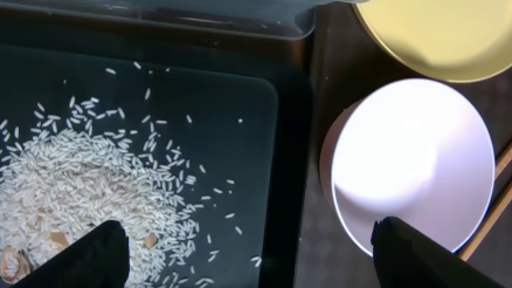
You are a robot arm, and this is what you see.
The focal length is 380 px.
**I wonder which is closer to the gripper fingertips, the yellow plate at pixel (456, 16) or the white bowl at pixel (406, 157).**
The white bowl.

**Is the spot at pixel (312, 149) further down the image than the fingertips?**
No.

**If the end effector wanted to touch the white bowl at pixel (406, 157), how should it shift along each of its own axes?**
120 mm to the right, 89 mm down, 169 mm forward.

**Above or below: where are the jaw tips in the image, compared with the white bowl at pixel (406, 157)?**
Below.

